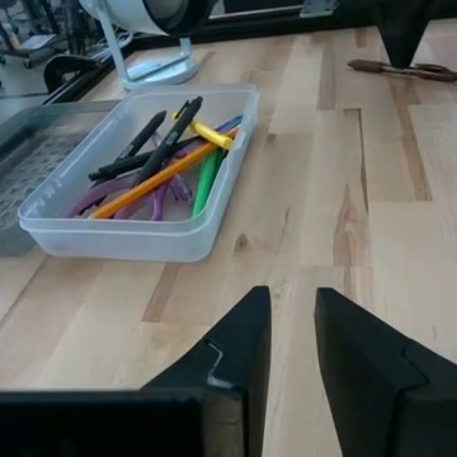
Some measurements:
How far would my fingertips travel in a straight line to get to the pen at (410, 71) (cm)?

It's 41.7 centimeters.

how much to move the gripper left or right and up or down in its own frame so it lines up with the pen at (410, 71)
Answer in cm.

The gripper should go 15.7 centimeters to the right and 6.7 centimeters up.

